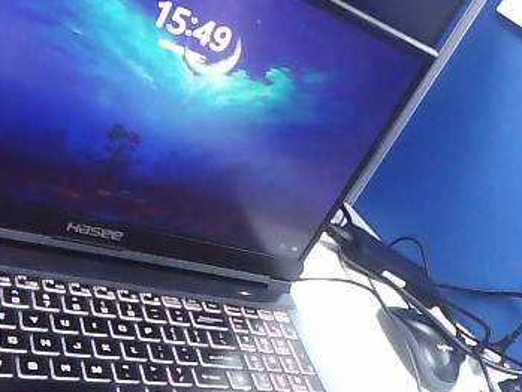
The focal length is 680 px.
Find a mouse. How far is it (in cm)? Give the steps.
Location: (413, 335)
Edge pixels: (379, 310), (456, 381)
Span in the image = √((456 - 379)² + (381 - 310)²) = 105 px
True span ≈ 10.3 cm
Distance = focal length · true span / span in the image = 680 · 10.3 / 105 = 66.7 cm
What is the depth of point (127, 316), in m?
0.456
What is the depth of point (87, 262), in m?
0.479
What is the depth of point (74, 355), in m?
0.403
